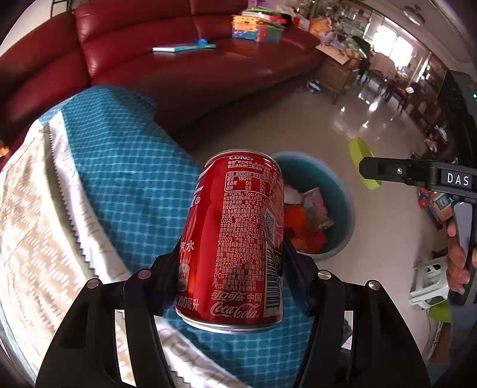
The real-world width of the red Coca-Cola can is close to fifty-three millimetres.
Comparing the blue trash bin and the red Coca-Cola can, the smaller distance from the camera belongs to the red Coca-Cola can.
